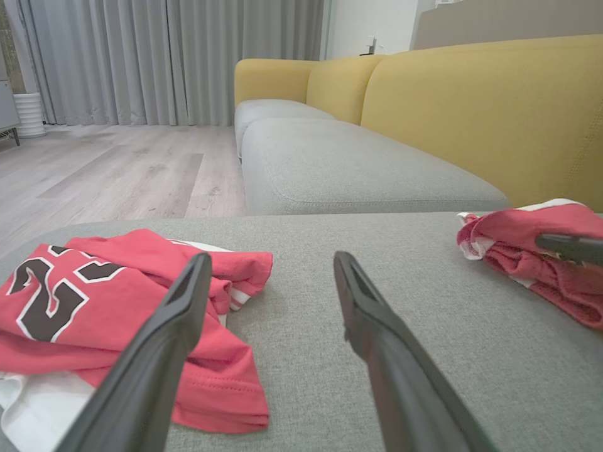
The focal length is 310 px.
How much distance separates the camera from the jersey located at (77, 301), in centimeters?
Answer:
Looks like 17.8 cm.
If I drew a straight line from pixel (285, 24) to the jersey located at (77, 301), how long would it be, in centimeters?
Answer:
roughly 375.3 cm
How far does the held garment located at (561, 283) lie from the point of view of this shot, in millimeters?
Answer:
Its depth is about 262 mm.
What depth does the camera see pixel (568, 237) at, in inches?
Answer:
9.9 in from the camera.
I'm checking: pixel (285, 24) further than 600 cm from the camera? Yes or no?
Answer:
No.
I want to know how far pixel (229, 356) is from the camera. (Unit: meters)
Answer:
I'd say 0.180 m.
